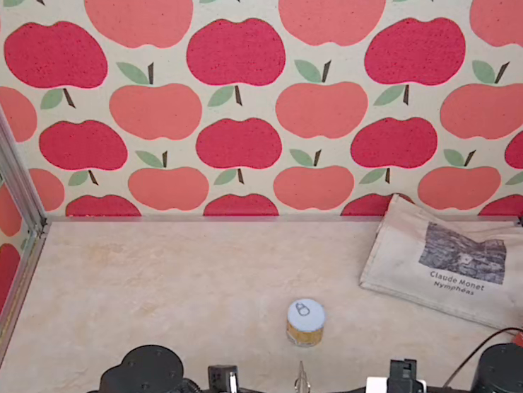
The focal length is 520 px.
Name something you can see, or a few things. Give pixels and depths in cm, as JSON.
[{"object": "beige canvas tote bag", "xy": [497, 272], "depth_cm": 101.9}, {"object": "small round tin can", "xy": [306, 318], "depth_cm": 99.5}]
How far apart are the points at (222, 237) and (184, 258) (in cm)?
10.4
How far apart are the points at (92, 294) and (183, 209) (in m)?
0.314
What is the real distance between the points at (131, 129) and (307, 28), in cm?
41.6
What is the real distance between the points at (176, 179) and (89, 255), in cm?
26.4
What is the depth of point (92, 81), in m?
1.018
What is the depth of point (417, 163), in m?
1.166
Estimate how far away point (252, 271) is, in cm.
114.8
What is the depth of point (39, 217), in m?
1.264
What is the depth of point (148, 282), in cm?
112.9
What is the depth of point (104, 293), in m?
1.116
